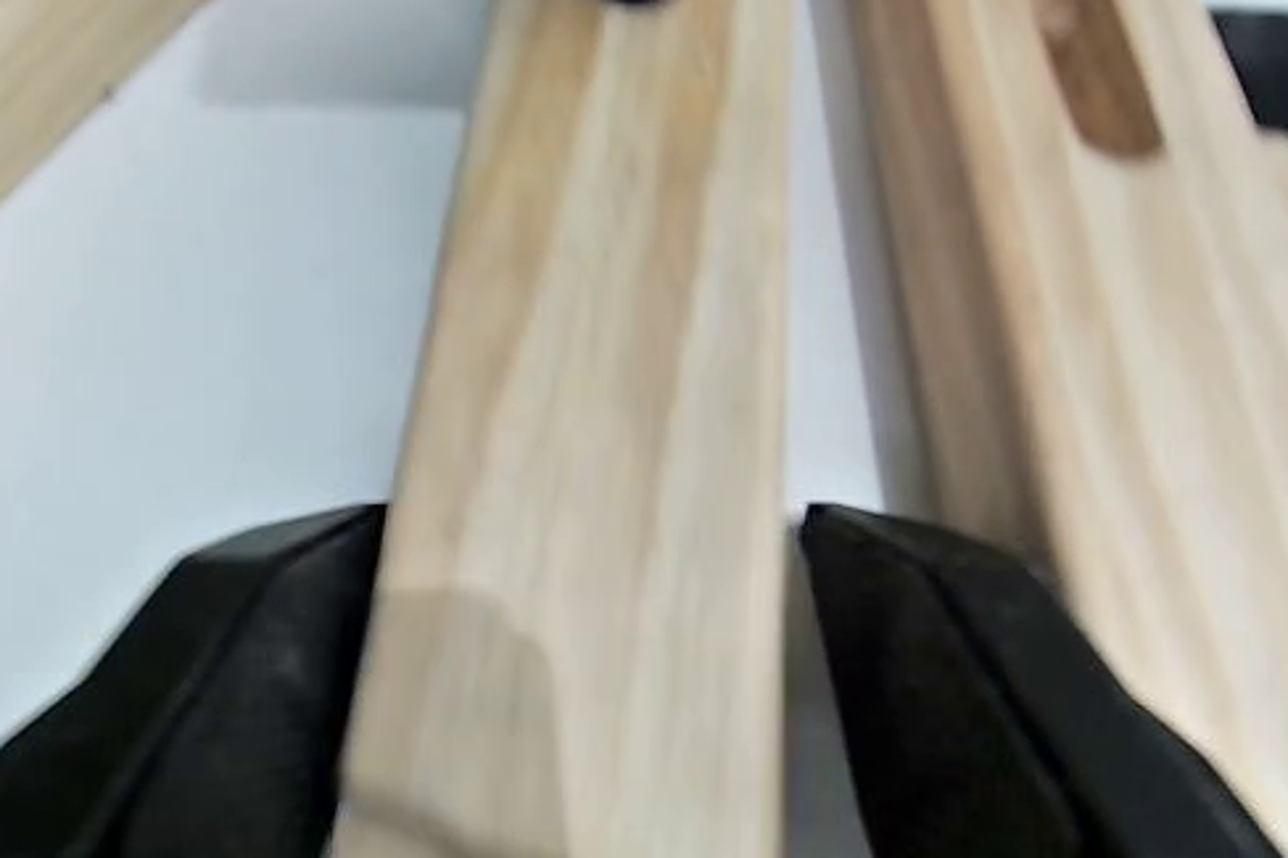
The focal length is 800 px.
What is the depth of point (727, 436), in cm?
7.8
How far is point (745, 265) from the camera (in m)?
0.083
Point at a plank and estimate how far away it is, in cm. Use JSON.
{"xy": [558, 832], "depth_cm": 6.6}
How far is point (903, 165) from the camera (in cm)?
11.1
